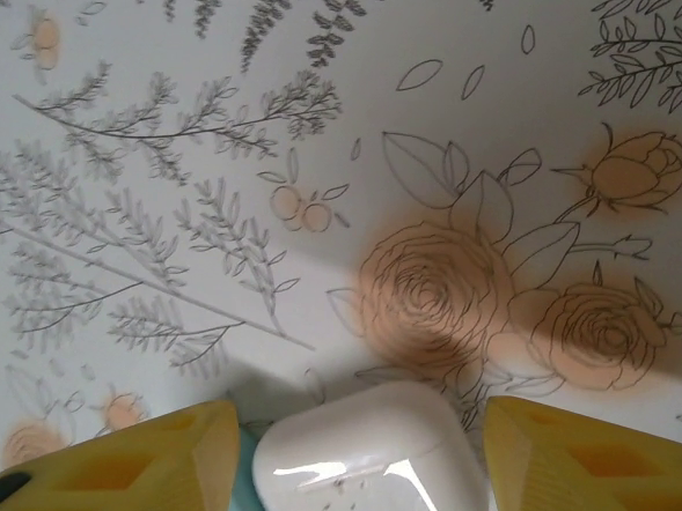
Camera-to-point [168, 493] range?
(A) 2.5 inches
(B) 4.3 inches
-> (A)
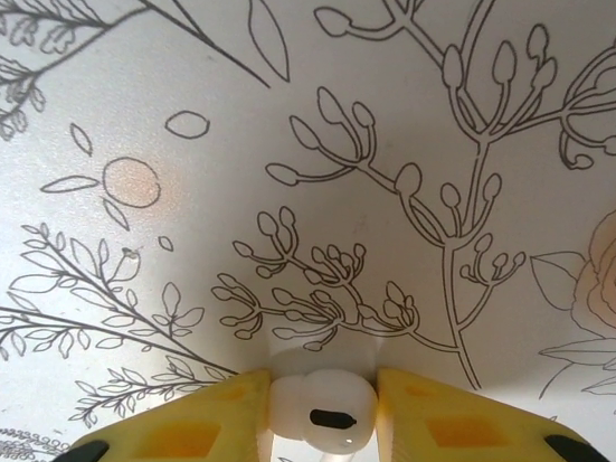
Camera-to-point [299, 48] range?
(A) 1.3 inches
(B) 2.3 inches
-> (B)
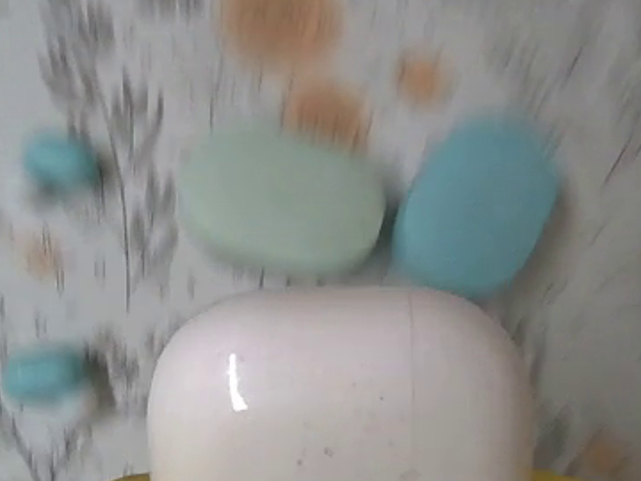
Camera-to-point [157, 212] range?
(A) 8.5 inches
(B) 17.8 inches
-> (A)
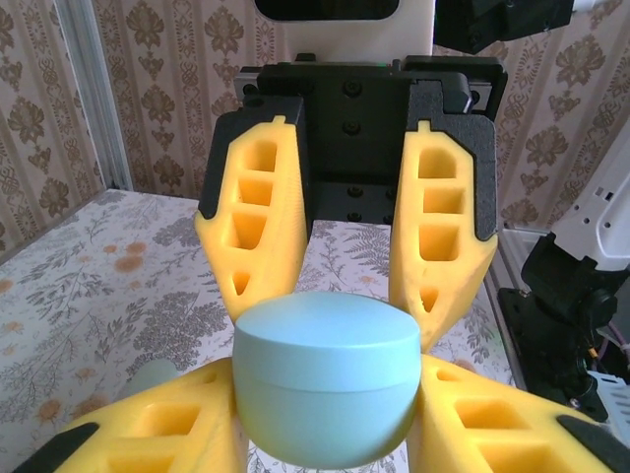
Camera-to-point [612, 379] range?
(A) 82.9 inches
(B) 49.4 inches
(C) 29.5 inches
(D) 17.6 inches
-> (D)
